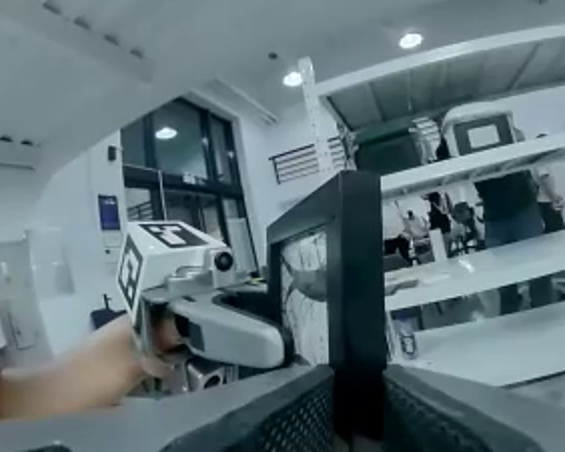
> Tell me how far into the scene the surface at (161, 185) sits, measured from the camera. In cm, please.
I'd say 517.7 cm.
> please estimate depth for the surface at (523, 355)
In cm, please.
It's about 91.5 cm away.
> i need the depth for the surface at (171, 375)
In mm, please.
Around 280 mm.
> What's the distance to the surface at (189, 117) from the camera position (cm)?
Its depth is about 632.3 cm.
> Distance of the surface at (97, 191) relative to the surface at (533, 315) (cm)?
Close to 465.9 cm.
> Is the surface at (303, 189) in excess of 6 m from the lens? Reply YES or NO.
YES
